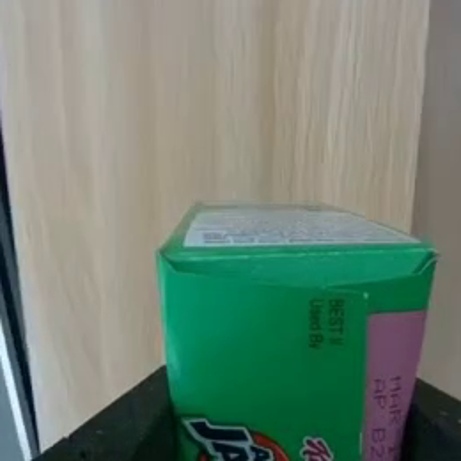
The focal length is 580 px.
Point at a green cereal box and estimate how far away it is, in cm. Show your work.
Location: (296, 282)
Edge pixels: (174, 404), (408, 404)
Size in pixels = 408 - 174 = 234 px
True size ≈ 3.4 cm
Distance = focal length × true size / size in pixels = 580 × 3.4 / 234 = 8.4 cm
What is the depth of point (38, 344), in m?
0.313
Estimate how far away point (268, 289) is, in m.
0.078
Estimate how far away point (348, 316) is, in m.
0.078
